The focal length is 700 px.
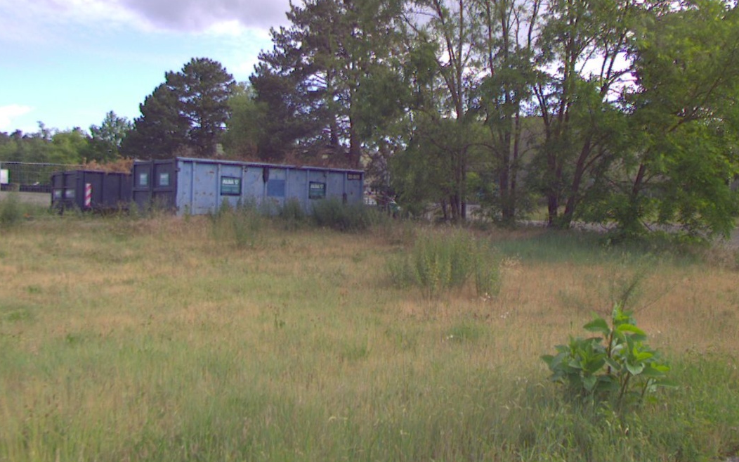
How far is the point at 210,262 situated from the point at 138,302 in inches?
137

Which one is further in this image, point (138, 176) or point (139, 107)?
point (139, 107)

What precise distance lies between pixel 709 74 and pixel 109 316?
12.7m

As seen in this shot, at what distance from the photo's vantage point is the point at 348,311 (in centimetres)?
808

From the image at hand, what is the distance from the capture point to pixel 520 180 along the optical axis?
1882 cm

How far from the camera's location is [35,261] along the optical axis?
1092 centimetres

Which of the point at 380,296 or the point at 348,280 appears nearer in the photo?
the point at 380,296

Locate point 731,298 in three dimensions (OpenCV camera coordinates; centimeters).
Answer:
(519, 92, 1014)

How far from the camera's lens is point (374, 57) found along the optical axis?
62.0 feet

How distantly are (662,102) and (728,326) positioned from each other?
28.8 ft

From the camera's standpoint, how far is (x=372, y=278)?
409 inches

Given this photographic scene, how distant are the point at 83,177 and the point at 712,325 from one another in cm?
2017

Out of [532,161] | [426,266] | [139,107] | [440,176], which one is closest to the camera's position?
[426,266]

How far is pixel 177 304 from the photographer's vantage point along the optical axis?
26.5ft

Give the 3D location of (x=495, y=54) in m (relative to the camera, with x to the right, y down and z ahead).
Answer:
(3.05, -4.11, 16.76)

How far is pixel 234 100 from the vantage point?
7155 centimetres

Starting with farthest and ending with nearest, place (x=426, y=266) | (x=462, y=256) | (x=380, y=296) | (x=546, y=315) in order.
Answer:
(x=462, y=256), (x=426, y=266), (x=380, y=296), (x=546, y=315)

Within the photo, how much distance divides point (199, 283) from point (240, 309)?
1915 mm

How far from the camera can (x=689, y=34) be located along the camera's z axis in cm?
1684

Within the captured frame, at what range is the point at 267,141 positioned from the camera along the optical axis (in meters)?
56.0

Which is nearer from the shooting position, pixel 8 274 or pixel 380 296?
pixel 380 296

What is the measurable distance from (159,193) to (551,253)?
8.68 m

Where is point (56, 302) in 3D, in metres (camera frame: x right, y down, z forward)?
(-3.54, 0.77, 7.89)
